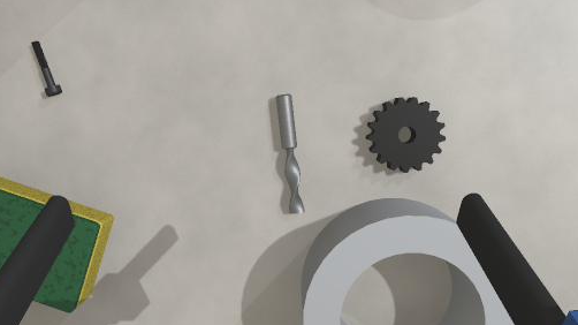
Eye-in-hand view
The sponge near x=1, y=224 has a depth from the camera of 255 mm.
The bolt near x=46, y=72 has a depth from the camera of 266 mm.
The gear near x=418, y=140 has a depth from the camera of 265 mm.
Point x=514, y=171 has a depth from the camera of 278 mm.
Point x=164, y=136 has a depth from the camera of 277 mm.
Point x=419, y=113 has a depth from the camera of 264 mm.
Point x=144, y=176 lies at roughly 280 mm from the camera.
